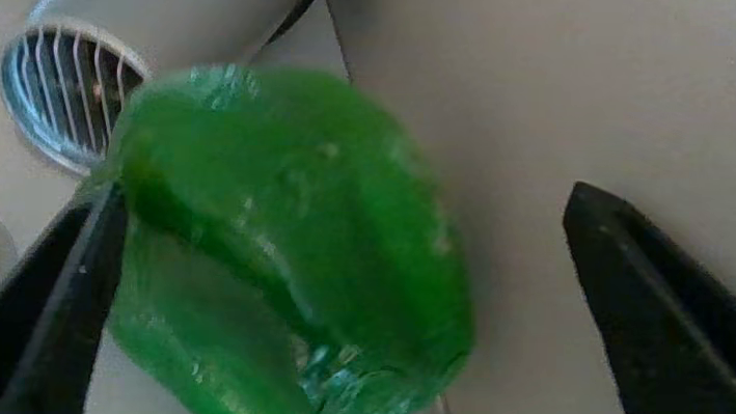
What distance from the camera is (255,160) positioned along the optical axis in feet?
0.446

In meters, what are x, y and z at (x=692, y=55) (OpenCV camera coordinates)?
(0.057, -0.027, 0.127)

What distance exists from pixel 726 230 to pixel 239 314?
8.8 centimetres

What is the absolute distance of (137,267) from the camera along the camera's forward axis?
0.475ft

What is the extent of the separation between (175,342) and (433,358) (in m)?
0.056

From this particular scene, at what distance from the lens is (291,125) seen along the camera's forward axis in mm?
143

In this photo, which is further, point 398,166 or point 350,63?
point 350,63

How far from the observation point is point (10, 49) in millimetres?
191

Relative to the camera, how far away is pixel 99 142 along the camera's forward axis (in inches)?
8.15

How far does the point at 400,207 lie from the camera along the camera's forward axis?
149 mm

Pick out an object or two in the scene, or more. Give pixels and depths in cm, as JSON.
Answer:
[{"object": "bell pepper", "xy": [291, 261], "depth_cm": 13.0}]

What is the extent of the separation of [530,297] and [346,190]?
60mm

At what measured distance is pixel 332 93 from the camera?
0.509ft

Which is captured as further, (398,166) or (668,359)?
(398,166)

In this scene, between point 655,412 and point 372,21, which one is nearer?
point 655,412

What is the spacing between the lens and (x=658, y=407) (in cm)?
10.1

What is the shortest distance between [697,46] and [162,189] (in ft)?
0.341

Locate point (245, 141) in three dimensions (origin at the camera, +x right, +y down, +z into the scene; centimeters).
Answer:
(-2.6, -1.4, 13.8)
